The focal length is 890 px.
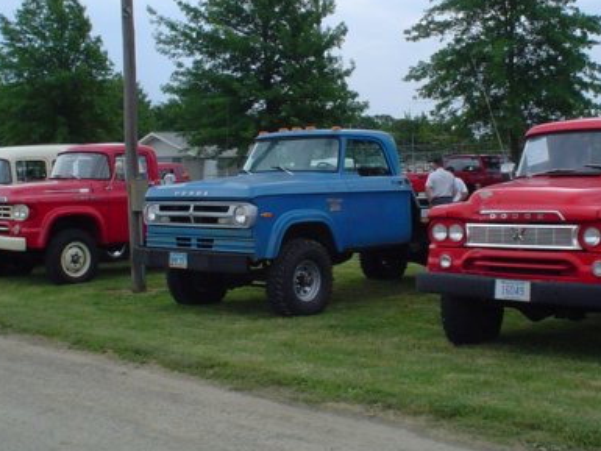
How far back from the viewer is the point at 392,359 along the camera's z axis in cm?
761

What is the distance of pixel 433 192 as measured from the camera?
16.2 m

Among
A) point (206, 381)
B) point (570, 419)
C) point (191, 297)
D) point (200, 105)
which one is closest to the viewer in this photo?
point (570, 419)

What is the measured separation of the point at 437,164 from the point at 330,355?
31.1 feet

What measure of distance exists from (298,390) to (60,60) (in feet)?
92.6

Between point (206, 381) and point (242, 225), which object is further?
point (242, 225)

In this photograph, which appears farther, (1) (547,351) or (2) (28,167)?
(2) (28,167)

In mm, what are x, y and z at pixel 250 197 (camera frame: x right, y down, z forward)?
(-534, -302, 9498)

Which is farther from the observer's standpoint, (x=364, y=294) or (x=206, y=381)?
(x=364, y=294)

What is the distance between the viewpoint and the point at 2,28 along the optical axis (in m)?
32.5

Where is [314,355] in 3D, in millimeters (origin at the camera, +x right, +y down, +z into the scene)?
(123, 1125, 7829)

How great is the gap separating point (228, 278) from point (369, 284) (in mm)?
2750

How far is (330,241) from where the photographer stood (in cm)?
1047

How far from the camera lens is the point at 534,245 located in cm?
712

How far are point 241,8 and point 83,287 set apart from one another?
13.3 metres

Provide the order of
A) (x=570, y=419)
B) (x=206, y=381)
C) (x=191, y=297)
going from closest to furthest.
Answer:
(x=570, y=419) < (x=206, y=381) < (x=191, y=297)

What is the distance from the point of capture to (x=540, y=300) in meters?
6.92

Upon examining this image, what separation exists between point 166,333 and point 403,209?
3.74m

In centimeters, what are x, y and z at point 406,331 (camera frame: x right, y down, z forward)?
(106, 106, 895)

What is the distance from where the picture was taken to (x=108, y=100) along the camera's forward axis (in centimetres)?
3282

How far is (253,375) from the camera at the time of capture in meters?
7.11

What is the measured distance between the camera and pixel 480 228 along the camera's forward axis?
7.49 metres

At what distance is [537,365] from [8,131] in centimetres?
2873
